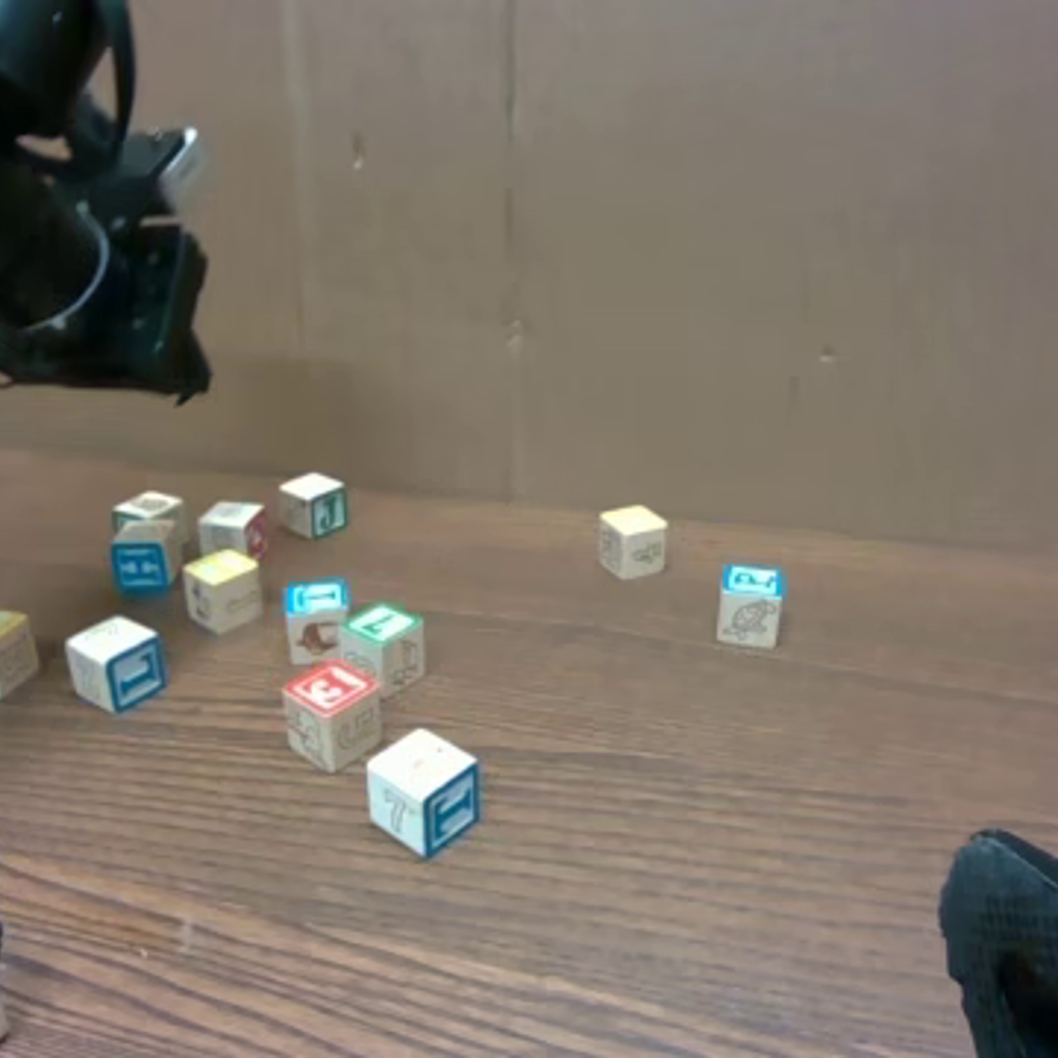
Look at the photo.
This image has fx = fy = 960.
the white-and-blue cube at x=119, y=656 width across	4.3 centimetres.
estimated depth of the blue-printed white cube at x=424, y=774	35.0 centimetres.
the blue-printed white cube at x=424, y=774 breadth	4.4 centimetres.
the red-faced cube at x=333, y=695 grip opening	3.8 centimetres.
